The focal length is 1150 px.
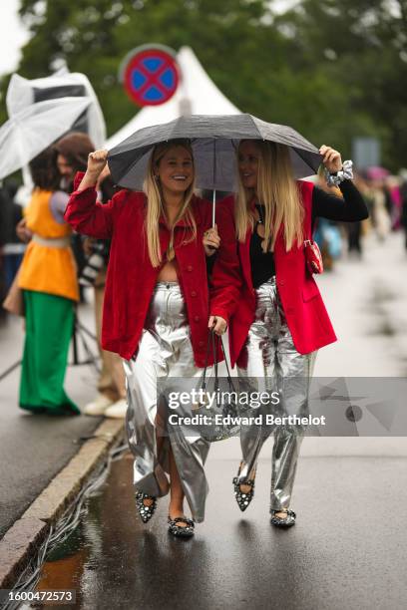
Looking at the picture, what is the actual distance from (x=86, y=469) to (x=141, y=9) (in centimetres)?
3738

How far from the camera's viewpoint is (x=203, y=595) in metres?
4.63

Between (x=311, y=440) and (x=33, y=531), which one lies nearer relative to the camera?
(x=33, y=531)

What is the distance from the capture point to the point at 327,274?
23.8 metres

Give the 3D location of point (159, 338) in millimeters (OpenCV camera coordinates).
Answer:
(-208, 156, 5395)

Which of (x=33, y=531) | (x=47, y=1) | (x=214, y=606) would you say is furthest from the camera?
(x=47, y=1)

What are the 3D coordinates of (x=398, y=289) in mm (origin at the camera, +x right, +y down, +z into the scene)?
(3370, -267, 19906)

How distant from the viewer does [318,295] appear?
5.57 meters

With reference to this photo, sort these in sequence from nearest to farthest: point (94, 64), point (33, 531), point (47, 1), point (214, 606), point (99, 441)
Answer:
1. point (214, 606)
2. point (33, 531)
3. point (99, 441)
4. point (94, 64)
5. point (47, 1)

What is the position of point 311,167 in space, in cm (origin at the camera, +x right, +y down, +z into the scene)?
(51, -65, 544)

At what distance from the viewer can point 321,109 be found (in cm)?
4247

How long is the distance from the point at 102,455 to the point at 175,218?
7.47 feet

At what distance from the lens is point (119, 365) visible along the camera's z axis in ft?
27.6

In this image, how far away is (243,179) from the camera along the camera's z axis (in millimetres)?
5469

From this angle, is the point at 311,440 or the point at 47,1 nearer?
the point at 311,440

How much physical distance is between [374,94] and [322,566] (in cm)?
6996

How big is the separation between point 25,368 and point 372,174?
32.7 m

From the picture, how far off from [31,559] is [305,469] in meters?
2.19

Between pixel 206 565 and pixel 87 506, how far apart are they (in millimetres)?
1253

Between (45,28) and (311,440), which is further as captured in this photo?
(45,28)

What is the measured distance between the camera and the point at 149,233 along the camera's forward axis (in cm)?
530

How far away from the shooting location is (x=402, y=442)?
7.58 metres

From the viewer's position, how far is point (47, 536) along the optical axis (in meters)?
5.49
